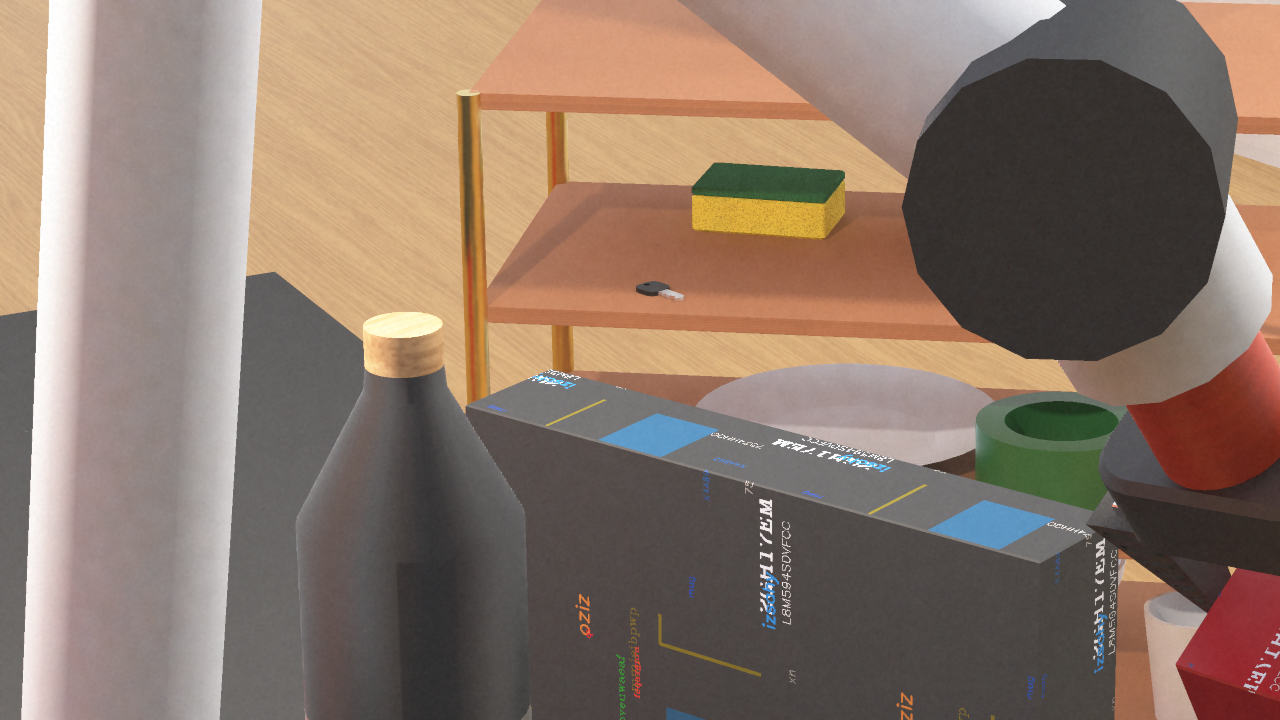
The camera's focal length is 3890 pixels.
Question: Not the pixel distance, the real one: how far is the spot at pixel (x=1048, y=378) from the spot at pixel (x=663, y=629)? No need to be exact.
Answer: ~2.5 m.

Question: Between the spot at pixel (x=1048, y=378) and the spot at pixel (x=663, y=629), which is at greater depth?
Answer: The spot at pixel (x=1048, y=378).

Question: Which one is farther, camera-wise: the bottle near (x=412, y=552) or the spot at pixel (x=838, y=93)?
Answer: The bottle near (x=412, y=552).

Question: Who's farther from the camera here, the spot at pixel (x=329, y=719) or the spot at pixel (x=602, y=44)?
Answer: The spot at pixel (x=602, y=44).

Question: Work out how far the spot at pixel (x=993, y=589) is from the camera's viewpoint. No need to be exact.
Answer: ~1.6 m.

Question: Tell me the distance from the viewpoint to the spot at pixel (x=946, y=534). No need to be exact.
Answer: ~1.6 m.

